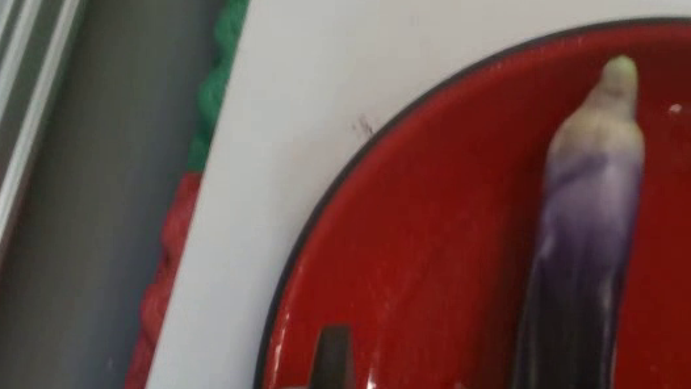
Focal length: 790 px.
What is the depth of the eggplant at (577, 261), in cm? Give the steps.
Actual span ~ 3.0 cm
Opposite edges: (534, 257), (625, 267)
Span in the image = sqrt((625 - 534)**2 + (267 - 257)**2) = 92 px
Depth = focal length * actual span / span in the image = 790 * 3.0 / 92 = 25.8 cm
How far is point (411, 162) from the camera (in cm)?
28.2
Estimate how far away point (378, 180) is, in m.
0.28
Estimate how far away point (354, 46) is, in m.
0.33
